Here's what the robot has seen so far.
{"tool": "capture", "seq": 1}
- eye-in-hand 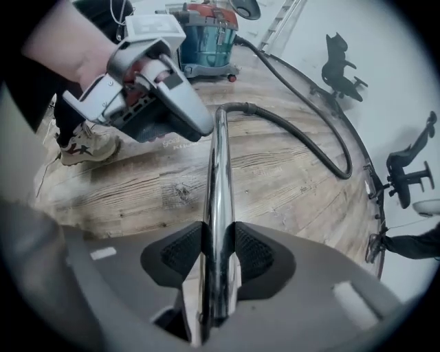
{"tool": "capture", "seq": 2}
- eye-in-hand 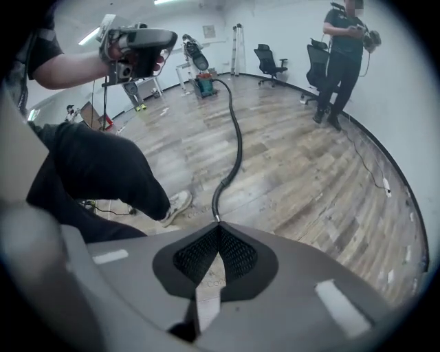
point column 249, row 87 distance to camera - 190.3 cm
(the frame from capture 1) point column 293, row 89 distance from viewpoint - 65.7 cm
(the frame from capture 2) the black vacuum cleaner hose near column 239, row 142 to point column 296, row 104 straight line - 136.2 cm
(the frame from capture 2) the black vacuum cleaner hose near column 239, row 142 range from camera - 84.7 cm
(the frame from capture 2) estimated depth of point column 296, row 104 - 122.1 cm
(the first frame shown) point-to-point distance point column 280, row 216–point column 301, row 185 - 16.2 cm
